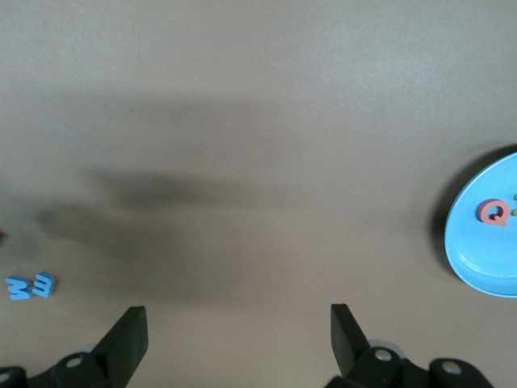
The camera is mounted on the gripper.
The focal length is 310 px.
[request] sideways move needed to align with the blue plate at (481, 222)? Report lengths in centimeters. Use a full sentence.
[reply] The left/right displacement of the blue plate at (481, 222) relative to the tool tip is 29.0 cm right.
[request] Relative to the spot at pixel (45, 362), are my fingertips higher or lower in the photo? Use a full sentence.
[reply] The fingertips are higher in the photo.
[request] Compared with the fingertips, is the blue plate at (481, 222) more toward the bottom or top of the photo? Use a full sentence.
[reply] The blue plate at (481, 222) is nearer the top of the photo than the fingertips.
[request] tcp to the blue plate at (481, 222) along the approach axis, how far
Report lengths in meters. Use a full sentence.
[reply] The axial distance from the jaws to the blue plate at (481, 222) is 0.222 m.
